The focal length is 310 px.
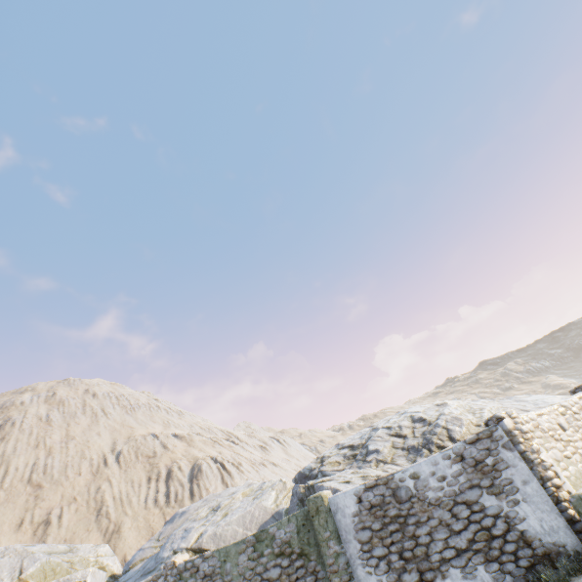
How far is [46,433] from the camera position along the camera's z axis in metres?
51.7

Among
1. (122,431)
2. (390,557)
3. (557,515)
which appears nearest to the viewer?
(557,515)

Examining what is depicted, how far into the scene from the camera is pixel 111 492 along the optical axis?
3879cm

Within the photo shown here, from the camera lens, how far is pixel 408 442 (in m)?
16.6

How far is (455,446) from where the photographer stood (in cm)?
889

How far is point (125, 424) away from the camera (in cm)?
6128

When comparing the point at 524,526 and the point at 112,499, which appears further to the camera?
the point at 112,499

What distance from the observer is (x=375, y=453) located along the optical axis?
53.7 ft

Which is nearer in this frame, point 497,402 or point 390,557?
point 390,557

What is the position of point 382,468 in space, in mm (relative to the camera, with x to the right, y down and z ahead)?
(4150, 8117, 14382)

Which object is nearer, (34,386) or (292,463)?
(292,463)

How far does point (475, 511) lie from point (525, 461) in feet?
5.99

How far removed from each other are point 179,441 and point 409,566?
53239 millimetres

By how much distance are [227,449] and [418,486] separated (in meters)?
50.3

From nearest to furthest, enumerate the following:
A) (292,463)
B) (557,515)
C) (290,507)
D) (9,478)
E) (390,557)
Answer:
(557,515)
(390,557)
(290,507)
(9,478)
(292,463)

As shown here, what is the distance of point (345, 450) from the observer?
20.0 metres

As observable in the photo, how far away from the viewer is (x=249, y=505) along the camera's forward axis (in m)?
14.6

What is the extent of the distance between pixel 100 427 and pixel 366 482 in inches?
2517

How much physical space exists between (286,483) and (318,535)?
7.00 metres

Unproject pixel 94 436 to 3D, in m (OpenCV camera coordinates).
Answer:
(-33.78, 25.08, 53.97)

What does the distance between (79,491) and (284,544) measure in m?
42.7

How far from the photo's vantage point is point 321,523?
31.4ft

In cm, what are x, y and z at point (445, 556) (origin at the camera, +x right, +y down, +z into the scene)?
(394, 678, 810)
